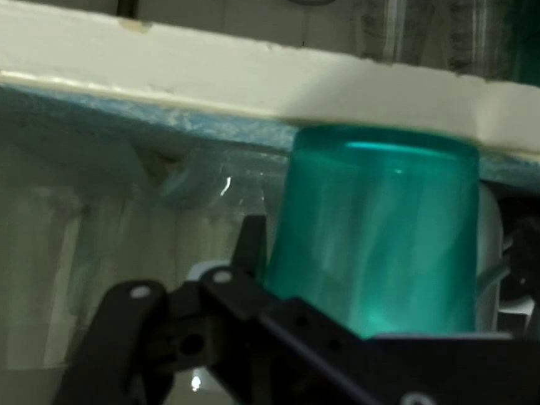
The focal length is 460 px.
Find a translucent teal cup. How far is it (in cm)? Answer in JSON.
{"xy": [373, 257], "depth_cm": 13.8}
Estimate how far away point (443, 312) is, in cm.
14.1
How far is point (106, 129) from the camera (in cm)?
22.0
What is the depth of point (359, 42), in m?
0.43
